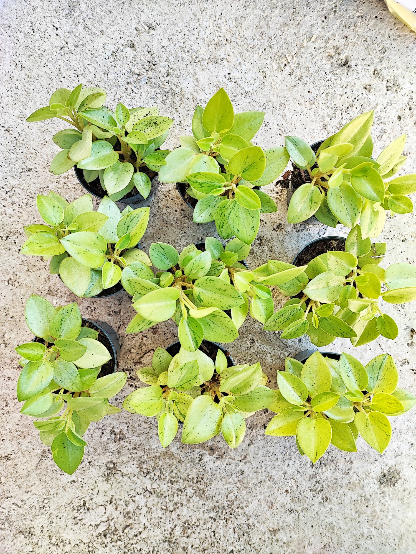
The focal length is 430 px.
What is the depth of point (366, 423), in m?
0.413
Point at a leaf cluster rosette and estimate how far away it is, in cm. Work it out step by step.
Position in the image: (203, 291)
Endpoints: (131, 294), (299, 284)
Size in pixels = sqrt((299 - 131)**2 + (294 - 284)**2) = 168 px
Actual size ~ 15.6 cm
Distance = focal length * actual size / size in pixels = 430 * 15.6 / 168 = 39.9 cm
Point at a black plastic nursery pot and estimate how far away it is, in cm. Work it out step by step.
Position in the image: (105, 340)
Endpoints: (34, 337), (118, 355)
Size in pixels = sqrt((118 - 34)**2 + (355 - 337)**2) = 86 px
Actual size ~ 10.7 cm
Distance = focal length * actual size / size in pixels = 430 * 10.7 / 86 = 53.5 cm
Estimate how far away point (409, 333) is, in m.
0.594
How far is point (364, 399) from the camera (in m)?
0.429
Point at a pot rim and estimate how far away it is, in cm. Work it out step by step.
Position in the image: (317, 240)
Endpoints: (291, 260), (344, 236)
Size in pixels = sqrt((344 - 291)**2 + (260 - 236)**2) = 58 px
Actual size ~ 7.0 cm
Distance = focal length * actual size / size in pixels = 430 * 7.0 / 58 = 51.9 cm
